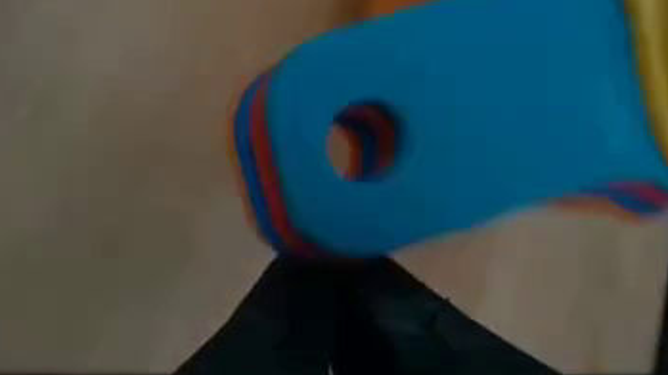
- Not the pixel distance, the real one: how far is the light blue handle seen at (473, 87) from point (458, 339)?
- 3.6 centimeters
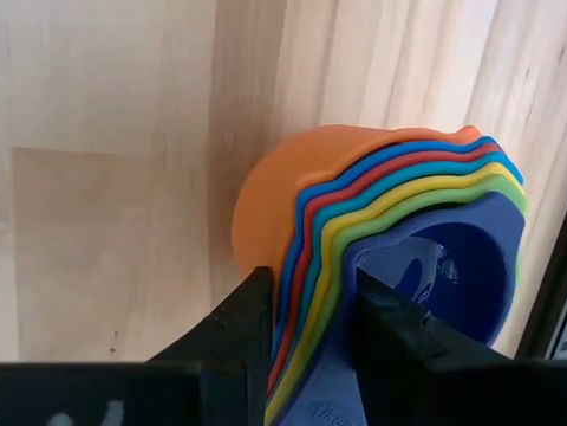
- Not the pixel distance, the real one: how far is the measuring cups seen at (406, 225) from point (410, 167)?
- 1.6 centimeters
